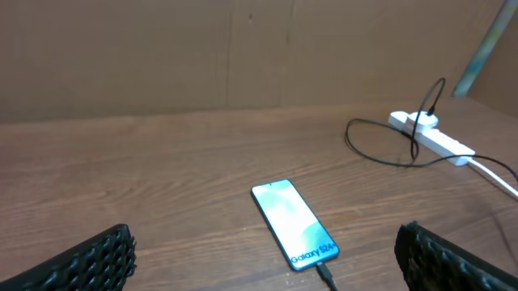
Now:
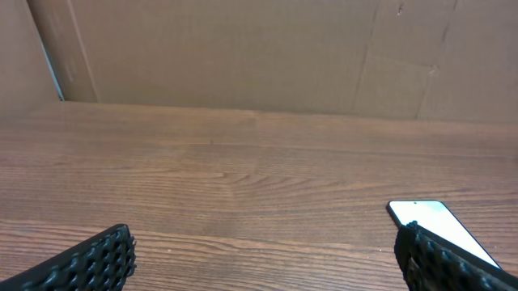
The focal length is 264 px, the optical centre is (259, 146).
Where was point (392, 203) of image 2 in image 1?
[254, 188]
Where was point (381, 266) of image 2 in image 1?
[244, 241]
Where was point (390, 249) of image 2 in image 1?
[252, 226]
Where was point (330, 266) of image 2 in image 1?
[206, 252]
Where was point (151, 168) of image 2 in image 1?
[19, 203]
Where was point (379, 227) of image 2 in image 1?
[244, 211]
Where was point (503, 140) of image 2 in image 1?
[336, 117]
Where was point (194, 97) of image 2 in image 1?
[60, 109]
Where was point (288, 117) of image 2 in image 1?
[167, 119]
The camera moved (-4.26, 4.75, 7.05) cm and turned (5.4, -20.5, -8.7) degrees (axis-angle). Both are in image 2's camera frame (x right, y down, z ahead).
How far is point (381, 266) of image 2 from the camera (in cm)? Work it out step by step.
Same point in image 1: (244, 241)
Lens distortion: small
With the camera's turn undone = (244, 241) rotated by (-5.4, 20.5, 8.7) degrees = (324, 278)
Disparity in x = 324 − 381 = -57 px
Pixels from centre = 324 − 259 = 65 px
Depth = (focal length × move right − pixels from centre × move ahead) / disparity = (264 × (-4.26) − 65 × 7.05) / (-57) = (-1124.64 − 458.25) / (-57) = -1582.89 / (-57) = 27.8 cm
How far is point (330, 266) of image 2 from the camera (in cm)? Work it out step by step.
Same point in image 1: (206, 252)
Lens distortion: small
With the camera's turn undone = (206, 252) rotated by (-5.4, 20.5, 8.7) degrees = (283, 278)
Disparity in x = 283 − 330 = -47 px
Pixels from centre = 283 − 259 = 24 px
Depth = (focal length × move right − pixels from centre × move ahead) / disparity = (264 × (-4.26) − 24 × 7.05) / (-47) = (-1124.64 − 169.2) / (-47) = -1293.84 / (-47) = 27.5 cm
